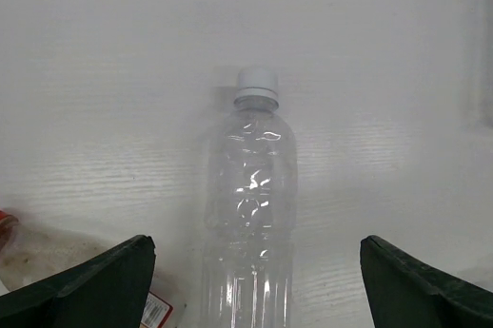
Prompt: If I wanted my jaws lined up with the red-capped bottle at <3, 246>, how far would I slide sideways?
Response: Left 161 millimetres.

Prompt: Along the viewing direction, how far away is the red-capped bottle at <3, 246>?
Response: 229 millimetres.

